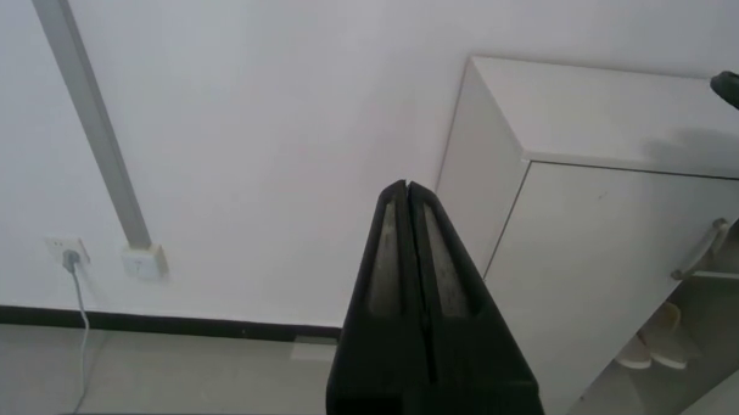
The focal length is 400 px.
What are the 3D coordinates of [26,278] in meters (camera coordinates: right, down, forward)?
(-0.791, 0.163, 0.909)

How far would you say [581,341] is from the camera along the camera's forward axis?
1.960 ft

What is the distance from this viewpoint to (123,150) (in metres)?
0.720

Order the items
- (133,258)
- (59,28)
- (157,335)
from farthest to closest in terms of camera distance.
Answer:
(157,335) > (133,258) > (59,28)

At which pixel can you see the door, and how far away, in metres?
(608,268), 0.492 metres

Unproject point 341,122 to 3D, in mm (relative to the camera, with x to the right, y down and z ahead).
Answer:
(-50, -149, 696)

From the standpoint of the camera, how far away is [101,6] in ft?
1.924

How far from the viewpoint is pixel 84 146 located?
0.713 metres

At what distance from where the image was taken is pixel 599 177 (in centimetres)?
40.2

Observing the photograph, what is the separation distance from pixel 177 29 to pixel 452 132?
0.465 metres

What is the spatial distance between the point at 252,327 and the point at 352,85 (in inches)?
26.98

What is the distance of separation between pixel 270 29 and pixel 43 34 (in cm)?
34.4

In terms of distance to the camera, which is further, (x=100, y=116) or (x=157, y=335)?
(x=157, y=335)

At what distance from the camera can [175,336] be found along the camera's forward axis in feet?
3.391

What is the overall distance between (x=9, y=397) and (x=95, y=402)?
7.29 inches

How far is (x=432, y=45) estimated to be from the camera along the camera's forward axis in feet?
2.048

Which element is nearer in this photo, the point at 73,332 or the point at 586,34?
the point at 586,34

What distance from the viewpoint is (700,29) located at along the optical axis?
627 mm
